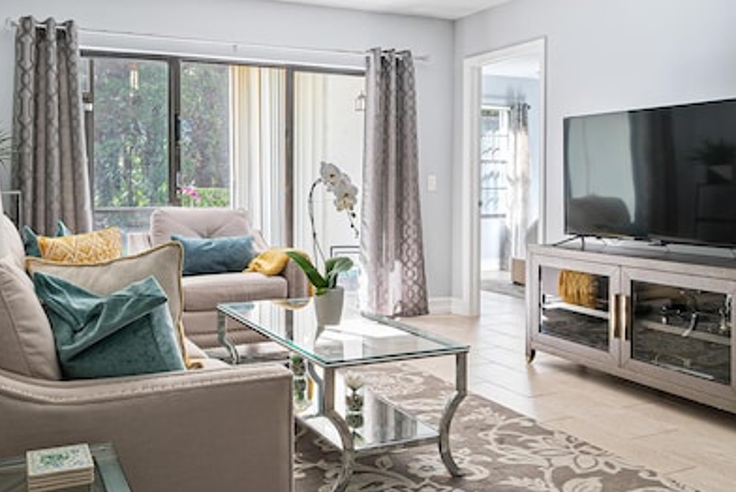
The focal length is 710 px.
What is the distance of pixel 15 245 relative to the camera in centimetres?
277

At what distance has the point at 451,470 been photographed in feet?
9.19

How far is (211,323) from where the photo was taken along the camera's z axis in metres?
4.34

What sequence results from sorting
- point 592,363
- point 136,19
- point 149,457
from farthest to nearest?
1. point 136,19
2. point 592,363
3. point 149,457

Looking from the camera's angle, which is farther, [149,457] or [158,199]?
[158,199]

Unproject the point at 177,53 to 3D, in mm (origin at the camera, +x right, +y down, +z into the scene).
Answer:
(-1428, -1441, 5169)

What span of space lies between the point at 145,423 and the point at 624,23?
13.1 feet

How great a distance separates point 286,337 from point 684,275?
78.5 inches

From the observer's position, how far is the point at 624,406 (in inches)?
149

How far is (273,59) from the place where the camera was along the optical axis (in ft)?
18.2

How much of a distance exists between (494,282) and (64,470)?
23.0 feet

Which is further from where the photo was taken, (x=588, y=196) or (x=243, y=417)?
(x=588, y=196)

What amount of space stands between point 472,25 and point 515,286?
3016 mm

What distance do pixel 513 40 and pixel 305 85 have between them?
1.72 meters

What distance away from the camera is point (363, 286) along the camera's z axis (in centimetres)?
597

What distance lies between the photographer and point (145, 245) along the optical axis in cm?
497

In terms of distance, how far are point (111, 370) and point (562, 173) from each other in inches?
154

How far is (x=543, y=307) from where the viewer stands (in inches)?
179

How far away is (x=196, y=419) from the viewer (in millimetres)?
1721

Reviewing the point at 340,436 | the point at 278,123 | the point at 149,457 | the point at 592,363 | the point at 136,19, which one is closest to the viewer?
the point at 149,457

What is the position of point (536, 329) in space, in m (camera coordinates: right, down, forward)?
(1.04, 0.51, 4.61)

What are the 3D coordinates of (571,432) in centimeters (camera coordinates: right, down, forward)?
(91, 83, 336)

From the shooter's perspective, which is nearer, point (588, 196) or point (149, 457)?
point (149, 457)
